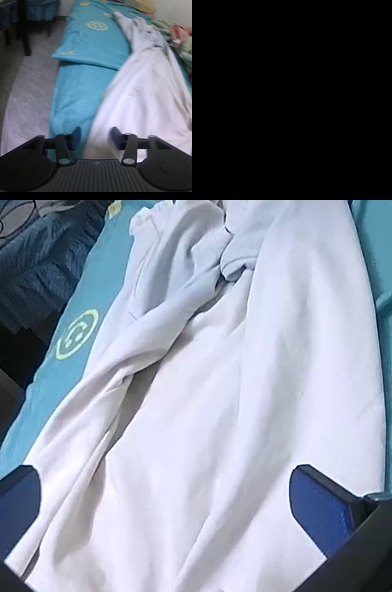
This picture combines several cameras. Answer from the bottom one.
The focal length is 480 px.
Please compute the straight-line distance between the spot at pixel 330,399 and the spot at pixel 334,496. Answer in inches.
Roughly 6.9 inches.
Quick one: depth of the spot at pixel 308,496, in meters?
Roughly 0.124 meters.
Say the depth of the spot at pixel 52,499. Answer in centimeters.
Roughly 35.7 centimeters.
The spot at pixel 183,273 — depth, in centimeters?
Roughly 43.3 centimeters.
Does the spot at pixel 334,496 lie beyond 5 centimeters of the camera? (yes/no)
Yes.
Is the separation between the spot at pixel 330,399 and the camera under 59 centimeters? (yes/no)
Yes.
